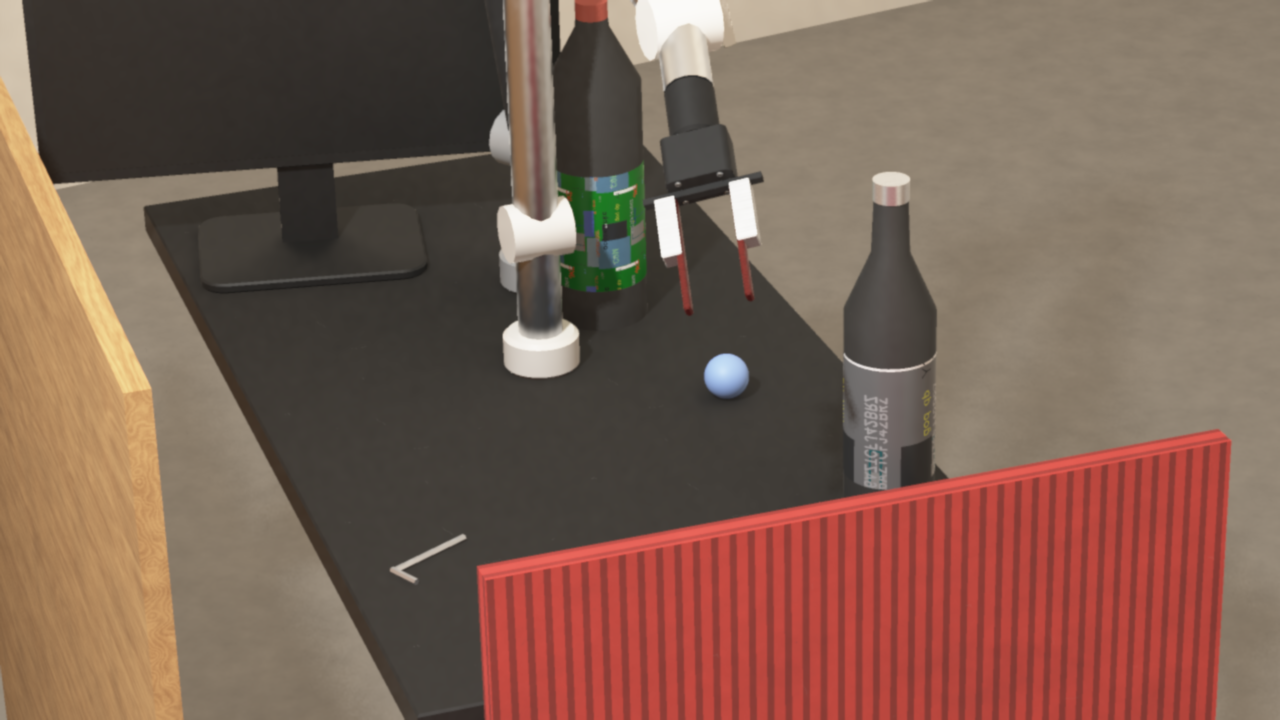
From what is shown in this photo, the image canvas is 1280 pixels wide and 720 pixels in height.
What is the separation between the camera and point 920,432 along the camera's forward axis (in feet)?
9.18

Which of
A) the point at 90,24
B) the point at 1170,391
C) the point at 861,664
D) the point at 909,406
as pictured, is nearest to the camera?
the point at 861,664

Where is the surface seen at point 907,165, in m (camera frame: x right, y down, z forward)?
(0.467, -0.340, 5.965)

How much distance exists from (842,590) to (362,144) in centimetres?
112.0

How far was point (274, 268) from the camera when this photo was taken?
331.5cm

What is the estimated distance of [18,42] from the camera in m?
5.82

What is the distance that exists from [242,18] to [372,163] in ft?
9.12

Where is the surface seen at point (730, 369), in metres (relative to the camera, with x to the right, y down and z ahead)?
(0.080, 0.008, 3.036)

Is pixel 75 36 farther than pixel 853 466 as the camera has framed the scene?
Yes

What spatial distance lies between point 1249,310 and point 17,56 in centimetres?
211.7

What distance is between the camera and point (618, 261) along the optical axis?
3.17 meters

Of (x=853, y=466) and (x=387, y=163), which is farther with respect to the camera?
(x=387, y=163)

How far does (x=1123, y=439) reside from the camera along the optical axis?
501.0 centimetres

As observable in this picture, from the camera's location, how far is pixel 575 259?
316.8 centimetres

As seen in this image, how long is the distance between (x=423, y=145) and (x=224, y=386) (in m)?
1.97

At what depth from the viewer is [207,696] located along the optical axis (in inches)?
174.12

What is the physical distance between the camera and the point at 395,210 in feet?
11.27
